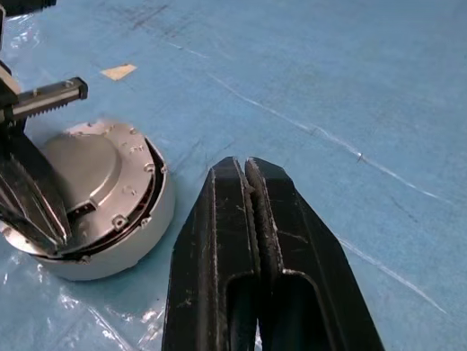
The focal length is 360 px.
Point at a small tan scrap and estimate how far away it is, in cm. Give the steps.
Position in the image: (118, 71)
Edge pixels: (106, 76), (136, 68)
Apparent span = sqrt((136 - 106)^2 + (76 - 68)^2) = 31 px
Actual span ≈ 3.1 cm
Distance from the camera = focal length * actual span / apparent span = 360 * 3.1 / 31 = 36.0 cm
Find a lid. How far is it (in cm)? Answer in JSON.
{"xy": [92, 164], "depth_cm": 19.8}
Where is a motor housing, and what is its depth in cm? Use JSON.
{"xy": [119, 254], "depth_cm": 18.3}
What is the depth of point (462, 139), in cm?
22.4
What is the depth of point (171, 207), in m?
0.21
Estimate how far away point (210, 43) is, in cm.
35.7
